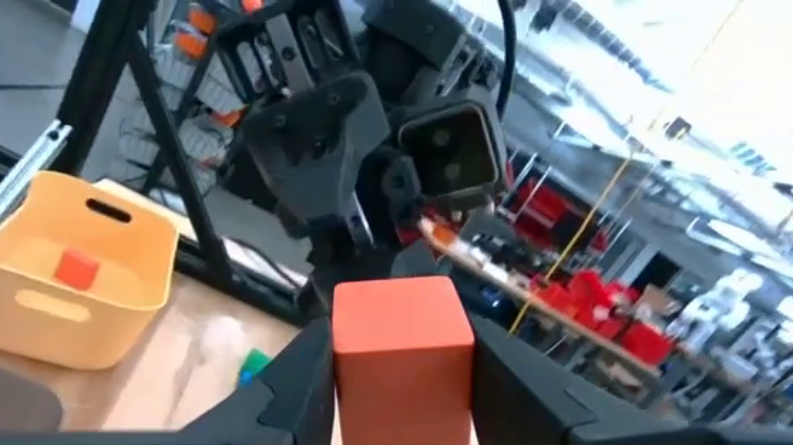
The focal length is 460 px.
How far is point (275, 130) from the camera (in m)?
0.19
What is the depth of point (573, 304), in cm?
275.1
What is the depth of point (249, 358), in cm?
47.3
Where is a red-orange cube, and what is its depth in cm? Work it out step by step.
Pixel: (400, 324)
Endpoints: (336, 370), (471, 361)
Size in the image = √((471 − 336)² + (370 − 361)²) = 135 px
Actual size ≈ 2.7 cm
Depth = focal length × actual size ÷ size in the image = 460 × 2.7 ÷ 135 = 9.2 cm
